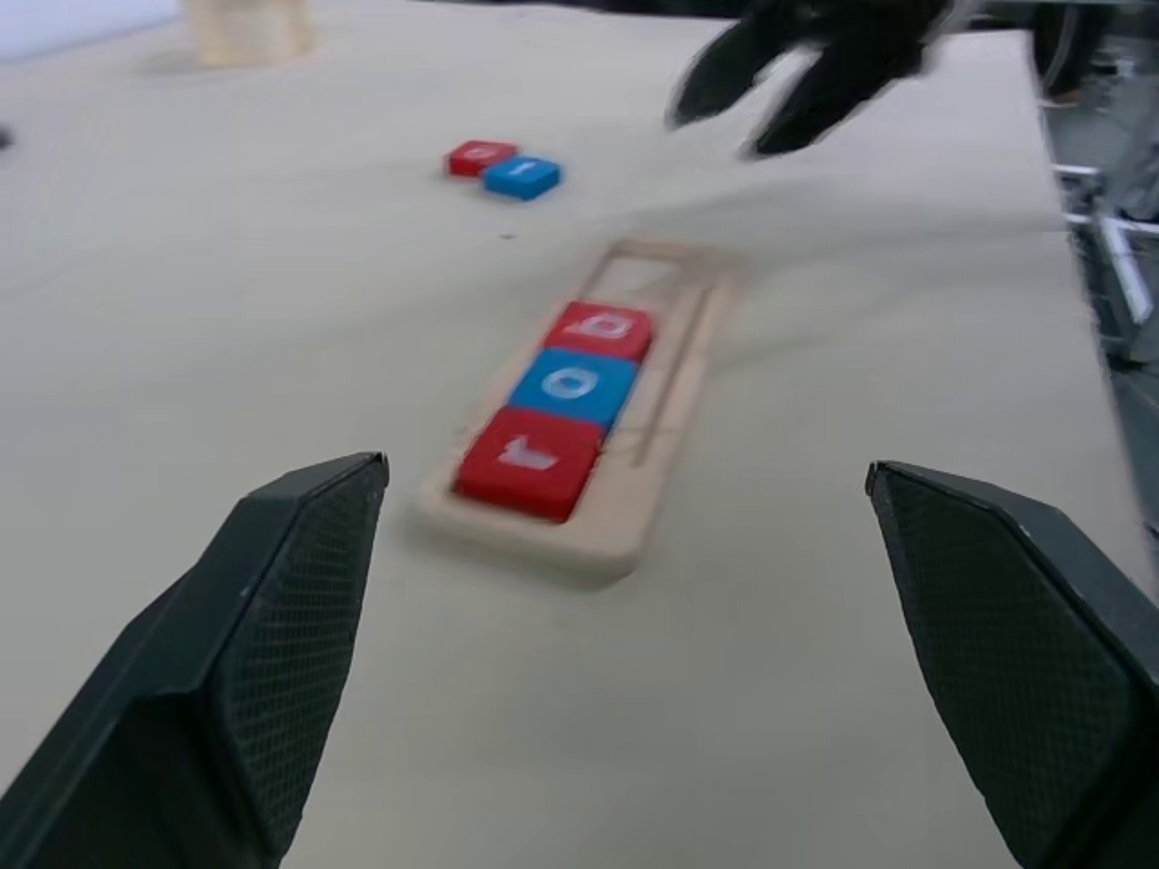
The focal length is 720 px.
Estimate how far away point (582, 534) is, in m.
0.187
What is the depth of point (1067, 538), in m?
0.070
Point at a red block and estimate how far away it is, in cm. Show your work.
Pixel: (529, 462)
Edges: (473, 445), (587, 476)
Size in pixels = sqrt((587 - 473)**2 + (476 - 445)**2) = 118 px
Real size ~ 3.4 cm
Distance = focal length * real size / size in pixels = 720 * 3.4 / 118 = 20.7 cm
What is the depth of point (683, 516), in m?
0.197
